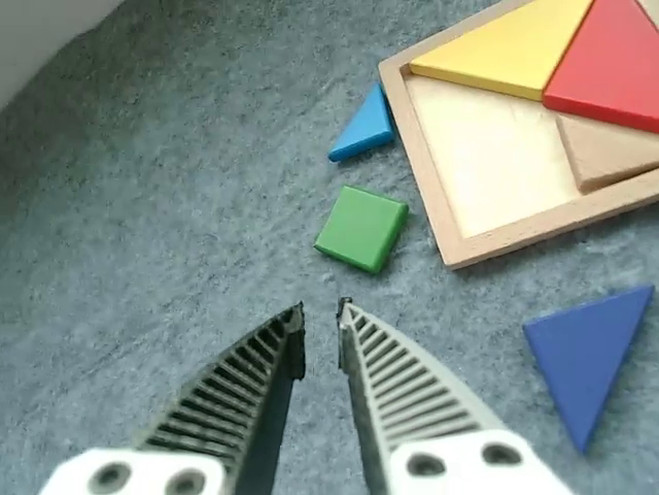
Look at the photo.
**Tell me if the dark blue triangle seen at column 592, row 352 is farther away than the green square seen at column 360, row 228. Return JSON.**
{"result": false}

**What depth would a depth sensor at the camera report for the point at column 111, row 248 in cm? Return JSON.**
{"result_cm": 29.7}

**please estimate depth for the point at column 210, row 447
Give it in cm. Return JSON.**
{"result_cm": 8.0}

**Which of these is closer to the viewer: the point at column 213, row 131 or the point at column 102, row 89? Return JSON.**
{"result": "point at column 213, row 131"}

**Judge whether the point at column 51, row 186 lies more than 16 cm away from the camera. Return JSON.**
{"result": true}

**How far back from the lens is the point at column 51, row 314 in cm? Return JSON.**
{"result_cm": 30.1}

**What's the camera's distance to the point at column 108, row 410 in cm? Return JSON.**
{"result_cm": 25.7}

